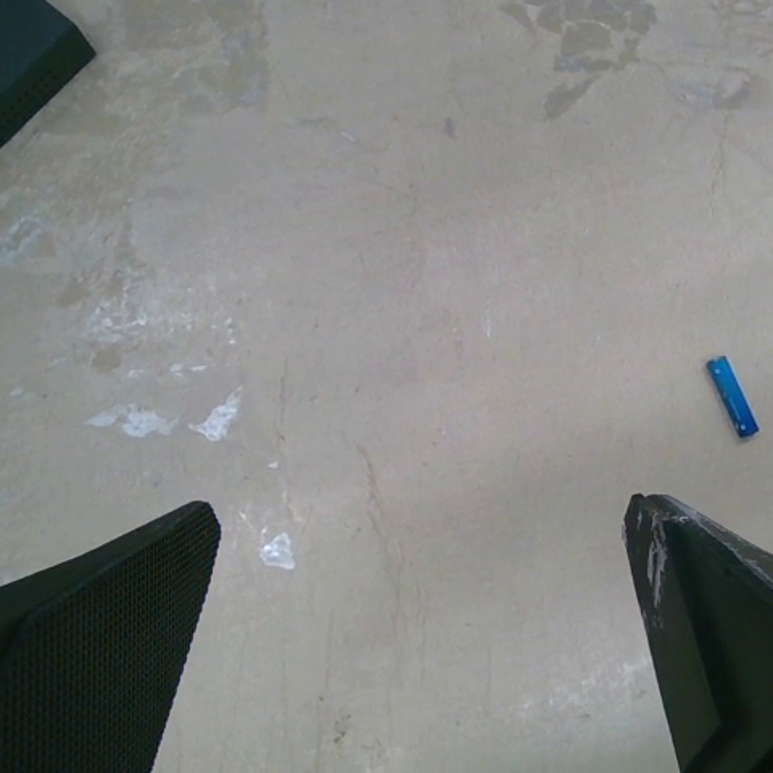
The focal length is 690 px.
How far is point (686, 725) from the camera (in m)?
0.13
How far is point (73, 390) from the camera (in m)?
0.33
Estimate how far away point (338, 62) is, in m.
0.37
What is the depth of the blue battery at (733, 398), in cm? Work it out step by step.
True size ≈ 4.2 cm
Endpoints: (715, 359), (750, 435)
Apparent size = √((750 - 715)² + (435 - 359)²) = 84 px
Distance = focal length × true size / apparent size = 690 × 4.2 / 84 = 34.5 cm
